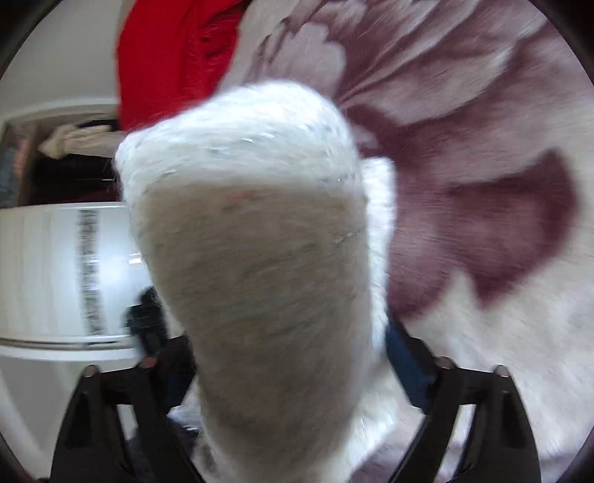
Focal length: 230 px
| distance from camera to the surface at column 165, row 396 | 0.062 meters |
| the surface at column 458, row 387 z distance from camera | 0.055 meters |
| distance from camera to the surface at column 183, row 373 | 0.078 meters |
| range to the surface at column 156, row 380 | 0.066 meters |
| measured depth of the surface at column 414, row 361 | 0.075 meters |
| the surface at column 160, row 381 distance to camera | 0.066 meters |
| distance camera to the surface at column 412, row 398 | 0.069 meters |
